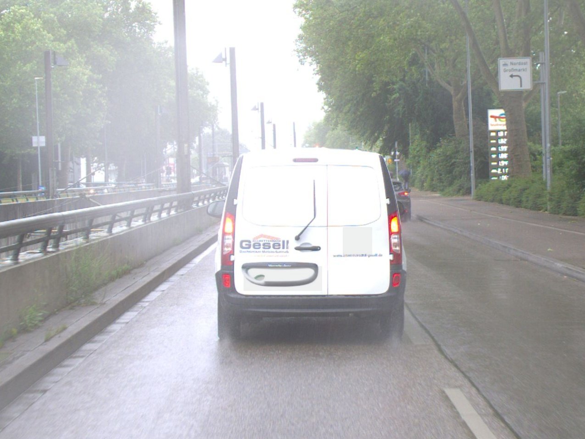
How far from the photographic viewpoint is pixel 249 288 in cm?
1363

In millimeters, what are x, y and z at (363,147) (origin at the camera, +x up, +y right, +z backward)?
(617, 614, -13650)

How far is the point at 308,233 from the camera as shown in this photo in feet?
44.8

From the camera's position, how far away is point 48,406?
10.8 metres

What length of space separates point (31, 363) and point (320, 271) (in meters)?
2.72

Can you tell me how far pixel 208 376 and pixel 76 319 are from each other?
3.78 meters

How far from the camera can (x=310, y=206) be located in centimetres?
1363

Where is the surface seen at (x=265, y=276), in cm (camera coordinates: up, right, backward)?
(-49, -23, -1369)

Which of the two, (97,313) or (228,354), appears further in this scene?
(97,313)

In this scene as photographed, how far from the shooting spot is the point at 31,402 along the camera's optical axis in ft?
36.1

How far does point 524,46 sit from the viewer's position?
70422 millimetres

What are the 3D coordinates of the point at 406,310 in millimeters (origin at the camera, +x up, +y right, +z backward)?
(-777, 982, -13617)

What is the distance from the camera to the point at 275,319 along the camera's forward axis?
1367 cm

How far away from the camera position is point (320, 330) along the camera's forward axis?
538 inches

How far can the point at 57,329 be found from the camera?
15031 mm

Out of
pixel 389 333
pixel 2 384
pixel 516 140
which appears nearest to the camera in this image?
pixel 2 384

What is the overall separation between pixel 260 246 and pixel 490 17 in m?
65.0

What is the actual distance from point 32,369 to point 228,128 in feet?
9.57

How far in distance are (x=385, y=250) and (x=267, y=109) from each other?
1.59 m

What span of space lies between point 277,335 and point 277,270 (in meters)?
0.55

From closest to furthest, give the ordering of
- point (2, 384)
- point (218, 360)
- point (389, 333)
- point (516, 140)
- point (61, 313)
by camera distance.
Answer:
point (2, 384) → point (218, 360) → point (389, 333) → point (61, 313) → point (516, 140)

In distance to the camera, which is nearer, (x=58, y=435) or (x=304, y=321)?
(x=58, y=435)

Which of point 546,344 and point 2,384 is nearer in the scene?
point 2,384
